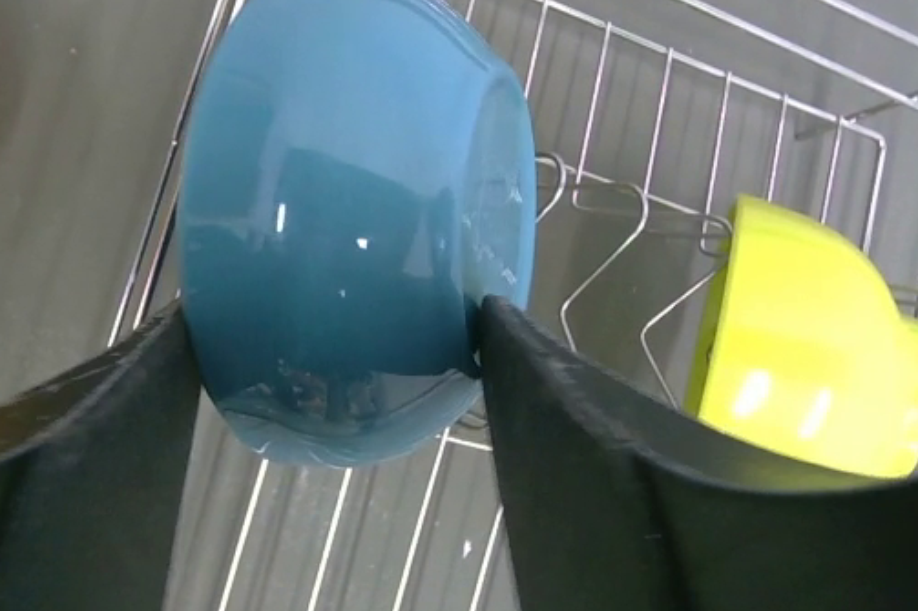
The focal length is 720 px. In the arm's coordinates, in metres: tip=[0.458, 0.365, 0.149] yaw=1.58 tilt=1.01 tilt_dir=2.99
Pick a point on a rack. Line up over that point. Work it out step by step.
Rack: at (807, 135)
Spot straight below the gripper: (341, 310)
Offset right in the image ≈ 0.257 m
Offset up in the image ≈ 0.081 m
Image right, in the arm's axes = (cos(yaw), sin(yaw)) = (cos(1.58), sin(1.58)) = (-0.009, 1.000)
Image up, in the arm's axes = (-sin(yaw), cos(yaw)) = (-1.000, -0.009)
Move = offset right * image right + offset up * image up = 0.257 * (-0.009, 1.000) + 0.081 * (-1.000, -0.009) = (-0.083, 0.256) m
New position = tip + move = (0.458, 0.365) + (-0.083, 0.256) = (0.375, 0.621) m
Length of the move = sqrt((-0.083)^2 + 0.256^2) = 0.269 m
Lined up to begin with (within 0.02 m)? 0.269 >= 0.02, so no
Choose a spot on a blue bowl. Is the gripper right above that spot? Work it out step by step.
Blue bowl: at (356, 185)
Spot straight below the gripper: (341, 310)
Offset right in the image ≈ -0.006 m, after correcting for the viewing angle (in raw pixels, the point is right of the landing spot)
Offset up in the image ≈ 0.022 m
Image right, in the arm's axes = (cos(yaw), sin(yaw)) = (cos(1.58), sin(1.58)) = (-0.009, 1.000)
Image up, in the arm's axes = (-sin(yaw), cos(yaw)) = (-1.000, -0.009)
Move = offset right * image right + offset up * image up = -0.006 * (-0.009, 1.000) + 0.022 * (-1.000, -0.009) = (-0.022, -0.006) m
New position = tip + move = (0.458, 0.365) + (-0.022, -0.006) = (0.436, 0.359) m
Length of the move = sqrt((-0.022)^2 + (-0.006)^2) = 0.023 m
Lined up (within 0.02 m)? 0.023 >= 0.02, so no
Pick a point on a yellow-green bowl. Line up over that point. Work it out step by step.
Yellow-green bowl: at (811, 367)
Spot straight below the gripper: (341, 310)
Offset right in the image ≈ 0.142 m
Offset up in the image ≈ -0.016 m
Image right, in the arm's axes = (cos(yaw), sin(yaw)) = (cos(1.58), sin(1.58)) = (-0.009, 1.000)
Image up, in the arm's axes = (-sin(yaw), cos(yaw)) = (-1.000, -0.009)
Move = offset right * image right + offset up * image up = 0.142 * (-0.009, 1.000) + (-0.016) * (-1.000, -0.009) = (0.015, 0.142) m
New position = tip + move = (0.458, 0.365) + (0.015, 0.142) = (0.473, 0.507) m
Length of the move = sqrt(0.015^2 + 0.142^2) = 0.143 m
Lined up to begin with (within 0.02 m)? 0.143 >= 0.02, so no
